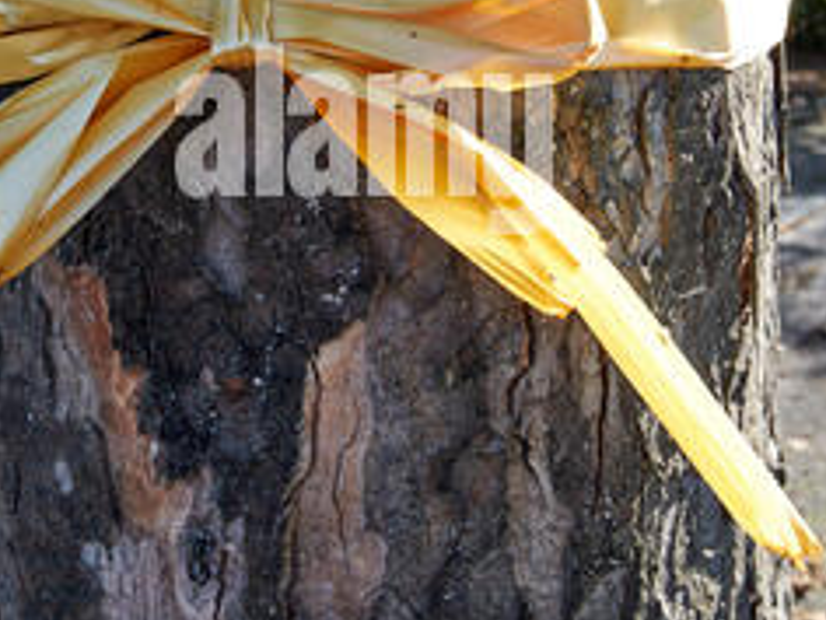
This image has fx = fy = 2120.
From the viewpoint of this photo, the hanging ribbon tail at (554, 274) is 39.7 in away.
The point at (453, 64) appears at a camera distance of 39.2 in.
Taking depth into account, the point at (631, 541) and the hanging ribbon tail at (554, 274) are 6.3 in apart.
